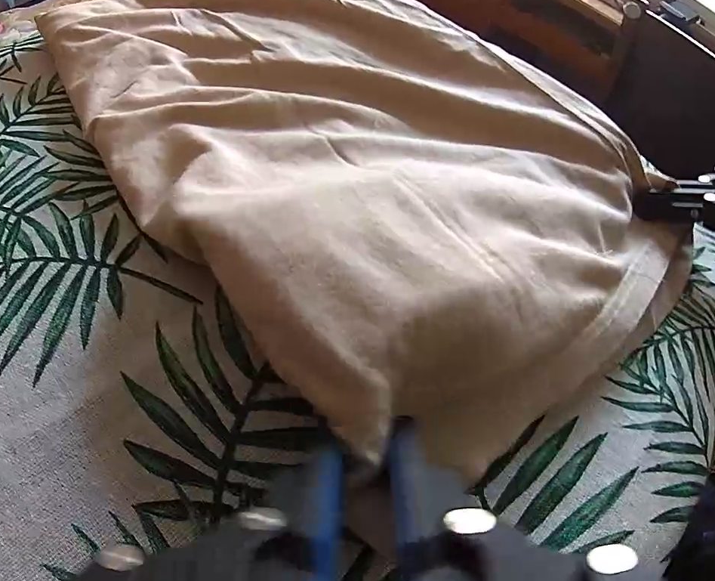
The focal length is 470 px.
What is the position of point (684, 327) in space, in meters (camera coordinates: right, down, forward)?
(0.158, 0.016, 0.186)

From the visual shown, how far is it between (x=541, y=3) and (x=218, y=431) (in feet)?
4.204

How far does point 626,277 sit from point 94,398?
20.3 centimetres

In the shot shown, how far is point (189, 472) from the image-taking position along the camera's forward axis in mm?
111

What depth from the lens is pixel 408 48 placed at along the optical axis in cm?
24.8

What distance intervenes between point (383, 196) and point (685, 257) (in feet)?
0.631

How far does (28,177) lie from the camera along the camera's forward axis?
161mm

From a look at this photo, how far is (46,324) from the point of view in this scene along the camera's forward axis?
0.412ft

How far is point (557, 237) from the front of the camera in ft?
0.552

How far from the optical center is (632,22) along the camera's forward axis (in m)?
0.579

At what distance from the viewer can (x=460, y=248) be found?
139 mm

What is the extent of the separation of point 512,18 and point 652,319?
1.188 metres

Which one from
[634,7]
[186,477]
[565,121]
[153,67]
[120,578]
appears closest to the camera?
[120,578]

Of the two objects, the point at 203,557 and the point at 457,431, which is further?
the point at 457,431

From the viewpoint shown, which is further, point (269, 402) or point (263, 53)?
point (263, 53)

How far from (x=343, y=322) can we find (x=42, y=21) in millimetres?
299

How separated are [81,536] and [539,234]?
0.177 m

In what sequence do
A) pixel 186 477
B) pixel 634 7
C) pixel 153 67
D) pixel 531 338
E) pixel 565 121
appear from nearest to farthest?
pixel 186 477 < pixel 531 338 < pixel 153 67 < pixel 565 121 < pixel 634 7

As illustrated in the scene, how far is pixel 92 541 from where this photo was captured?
0.092m

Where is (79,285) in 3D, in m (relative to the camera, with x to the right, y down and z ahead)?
(-0.093, -0.003, 0.137)

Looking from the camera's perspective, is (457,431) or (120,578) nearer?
(120,578)

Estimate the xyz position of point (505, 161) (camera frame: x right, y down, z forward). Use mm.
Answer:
(66, -59, 198)

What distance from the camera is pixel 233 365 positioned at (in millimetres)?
133
